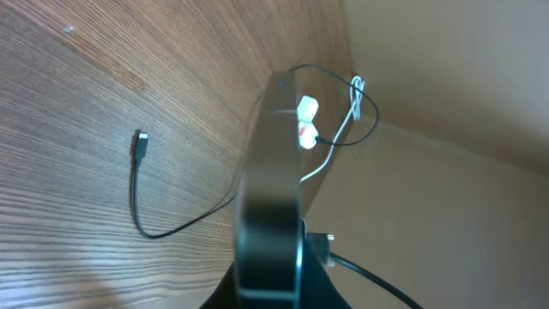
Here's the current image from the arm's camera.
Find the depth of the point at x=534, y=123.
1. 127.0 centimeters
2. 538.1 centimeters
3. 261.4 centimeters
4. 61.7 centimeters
4.
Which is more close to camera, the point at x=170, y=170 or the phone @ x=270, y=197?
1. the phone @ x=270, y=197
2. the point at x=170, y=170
1.
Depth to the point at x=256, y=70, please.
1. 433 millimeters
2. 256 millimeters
1.
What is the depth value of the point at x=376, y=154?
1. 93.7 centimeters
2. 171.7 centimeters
1.
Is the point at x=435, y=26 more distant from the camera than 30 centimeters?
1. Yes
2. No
1.
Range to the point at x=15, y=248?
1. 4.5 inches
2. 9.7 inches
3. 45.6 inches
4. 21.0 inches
2.
